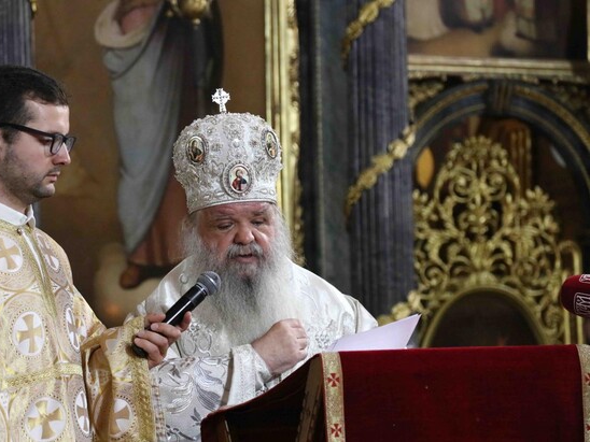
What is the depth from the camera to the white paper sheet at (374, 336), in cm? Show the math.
Edges: (329, 350), (418, 322)
True size across the view ≈ 24.8 cm
Apparent size = √((418 - 329)² + (350 - 322)²) = 93 px
Focal length ≈ 1340 px
Depth = focal length × true size / apparent size = 1340 × 24.8 / 93 = 357.3 cm
